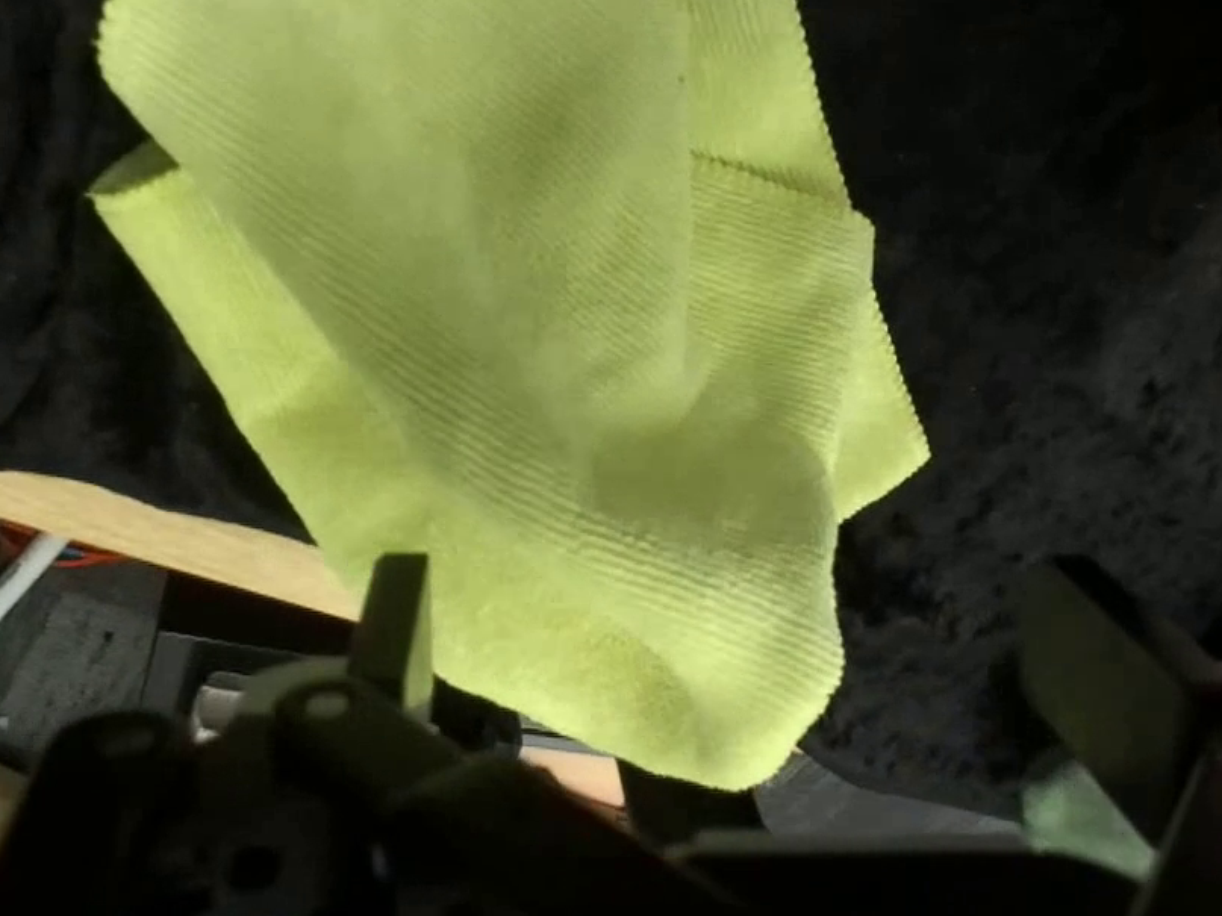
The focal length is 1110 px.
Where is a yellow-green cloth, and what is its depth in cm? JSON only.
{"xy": [488, 226], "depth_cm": 20.2}
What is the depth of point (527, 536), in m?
0.19
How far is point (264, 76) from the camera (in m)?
0.19
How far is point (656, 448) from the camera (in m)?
0.21
